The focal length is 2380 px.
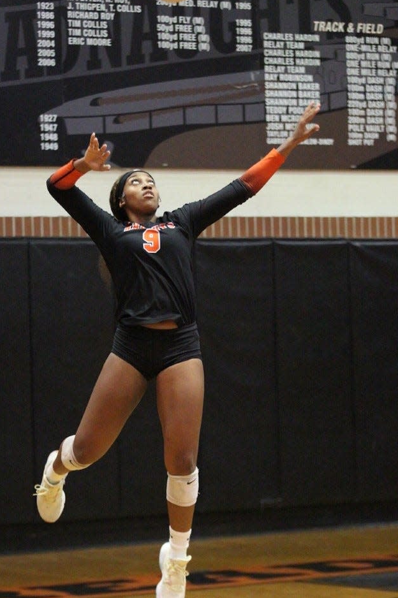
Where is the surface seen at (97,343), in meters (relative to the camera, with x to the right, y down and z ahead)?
(-0.83, 0.37, 19.54)

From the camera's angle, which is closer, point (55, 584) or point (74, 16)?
point (55, 584)

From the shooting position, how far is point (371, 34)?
69.9 ft

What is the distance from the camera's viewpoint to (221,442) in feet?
66.1

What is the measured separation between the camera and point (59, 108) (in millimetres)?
19280

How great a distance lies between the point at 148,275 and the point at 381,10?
1077cm

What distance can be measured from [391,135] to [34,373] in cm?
449

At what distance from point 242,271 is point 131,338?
30.3 feet

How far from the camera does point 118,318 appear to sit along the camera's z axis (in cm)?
1130

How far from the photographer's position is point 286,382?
2069cm

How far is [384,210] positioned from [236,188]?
1030 centimetres

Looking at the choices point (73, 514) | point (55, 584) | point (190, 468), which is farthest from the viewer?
point (73, 514)

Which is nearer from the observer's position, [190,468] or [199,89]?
[190,468]

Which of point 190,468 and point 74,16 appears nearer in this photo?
point 190,468

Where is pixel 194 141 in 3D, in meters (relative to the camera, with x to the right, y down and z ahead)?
(-0.04, -1.33, 20.20)

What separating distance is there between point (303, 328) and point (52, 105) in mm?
3181

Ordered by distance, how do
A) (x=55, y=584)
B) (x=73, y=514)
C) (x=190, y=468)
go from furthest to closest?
(x=73, y=514)
(x=55, y=584)
(x=190, y=468)

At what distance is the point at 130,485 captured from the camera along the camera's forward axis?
64.2 feet

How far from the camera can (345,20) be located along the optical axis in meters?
21.1

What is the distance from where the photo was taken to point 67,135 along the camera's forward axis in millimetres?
19322

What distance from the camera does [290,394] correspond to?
67.9 feet

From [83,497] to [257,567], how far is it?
2253mm

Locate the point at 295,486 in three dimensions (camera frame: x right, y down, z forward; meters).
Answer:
(0.84, 1.62, 20.65)
